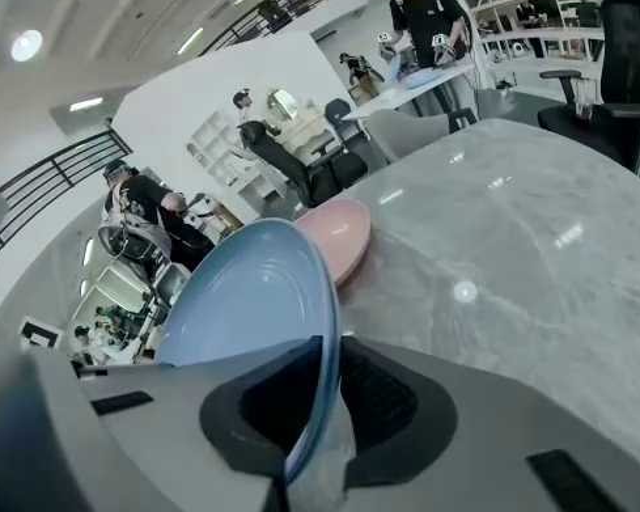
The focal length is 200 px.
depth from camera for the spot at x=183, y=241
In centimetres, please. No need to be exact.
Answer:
Roughly 108 centimetres
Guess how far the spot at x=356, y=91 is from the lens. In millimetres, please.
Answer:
Roughly 3620 millimetres
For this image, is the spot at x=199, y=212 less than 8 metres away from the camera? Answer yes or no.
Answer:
Yes
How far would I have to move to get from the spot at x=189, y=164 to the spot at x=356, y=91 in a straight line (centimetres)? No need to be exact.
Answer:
Roughly 396 centimetres
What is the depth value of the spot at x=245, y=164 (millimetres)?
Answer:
Roughly 3273 millimetres
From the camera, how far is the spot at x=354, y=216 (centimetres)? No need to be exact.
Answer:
Roughly 38 centimetres
